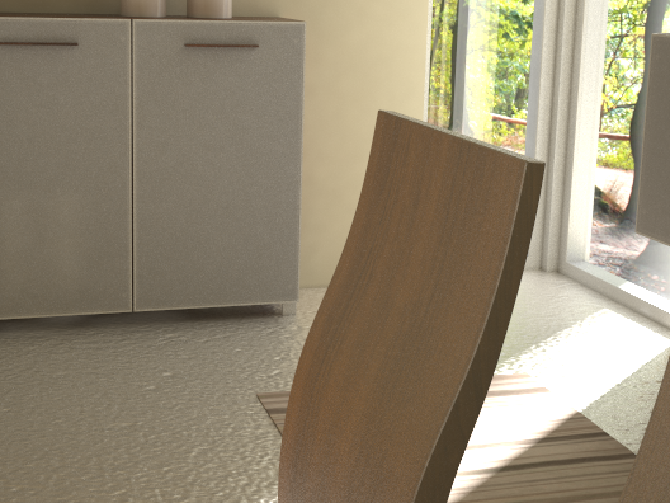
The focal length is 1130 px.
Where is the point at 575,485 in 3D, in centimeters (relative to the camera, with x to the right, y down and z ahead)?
(57, 55, 269)

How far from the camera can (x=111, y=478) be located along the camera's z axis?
2.65 metres

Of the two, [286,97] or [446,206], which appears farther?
[286,97]

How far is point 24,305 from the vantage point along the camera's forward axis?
364cm

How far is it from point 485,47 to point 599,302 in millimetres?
1085

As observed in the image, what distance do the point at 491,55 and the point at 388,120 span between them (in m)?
3.34

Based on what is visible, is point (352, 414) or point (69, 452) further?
point (69, 452)

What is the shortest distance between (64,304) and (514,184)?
295 centimetres

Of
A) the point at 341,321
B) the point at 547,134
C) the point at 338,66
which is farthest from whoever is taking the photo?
the point at 547,134

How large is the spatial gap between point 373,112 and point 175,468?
1897 millimetres

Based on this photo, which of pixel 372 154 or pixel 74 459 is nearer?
pixel 372 154

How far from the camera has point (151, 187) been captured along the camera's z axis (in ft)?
12.1

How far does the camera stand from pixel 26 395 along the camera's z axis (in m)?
3.13

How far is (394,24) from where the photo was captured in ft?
13.6

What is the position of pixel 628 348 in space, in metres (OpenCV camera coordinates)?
(0.96, 0.32, 3.72)

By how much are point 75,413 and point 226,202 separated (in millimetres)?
1010

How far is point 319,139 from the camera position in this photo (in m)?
4.17

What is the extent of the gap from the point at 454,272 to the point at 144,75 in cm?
274

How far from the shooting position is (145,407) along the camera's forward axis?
3.08 m

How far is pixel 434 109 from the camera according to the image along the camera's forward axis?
4413 mm

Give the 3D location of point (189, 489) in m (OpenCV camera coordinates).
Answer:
(-0.33, 0.55, 2.60)

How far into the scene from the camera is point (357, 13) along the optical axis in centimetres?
410

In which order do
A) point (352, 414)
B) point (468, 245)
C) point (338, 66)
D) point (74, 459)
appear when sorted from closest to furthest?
point (468, 245)
point (352, 414)
point (74, 459)
point (338, 66)
